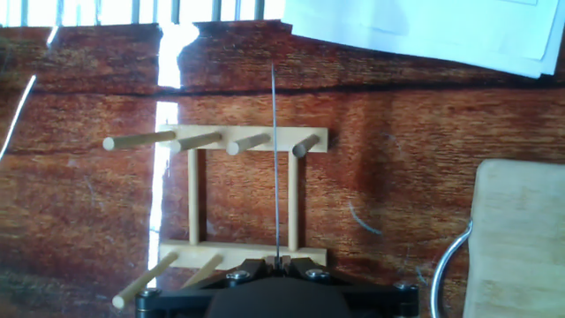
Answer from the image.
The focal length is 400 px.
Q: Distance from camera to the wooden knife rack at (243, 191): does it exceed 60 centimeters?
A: Nope
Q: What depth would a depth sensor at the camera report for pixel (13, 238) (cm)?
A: It's roughly 42.2 centimeters from the lens.
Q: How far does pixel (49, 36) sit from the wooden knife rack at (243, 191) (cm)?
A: It comes to 24.4 centimeters.
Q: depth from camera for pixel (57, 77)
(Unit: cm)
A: Close to 39.5 centimeters.
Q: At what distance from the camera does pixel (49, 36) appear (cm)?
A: 39.2 centimeters.
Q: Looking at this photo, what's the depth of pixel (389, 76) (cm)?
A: It's about 34.1 centimeters away.
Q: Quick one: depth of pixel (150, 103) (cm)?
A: Close to 38.1 centimeters.
